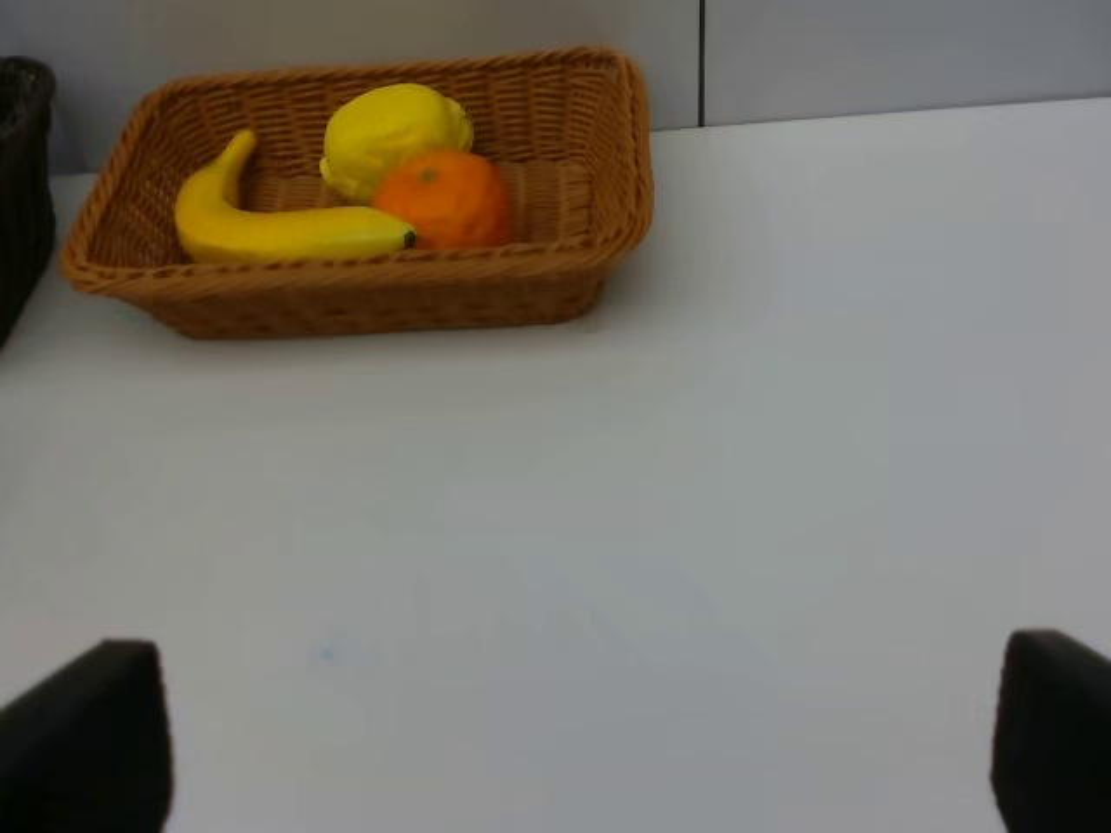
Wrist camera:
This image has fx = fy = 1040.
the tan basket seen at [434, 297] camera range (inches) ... 20.9
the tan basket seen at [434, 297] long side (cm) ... 29.9
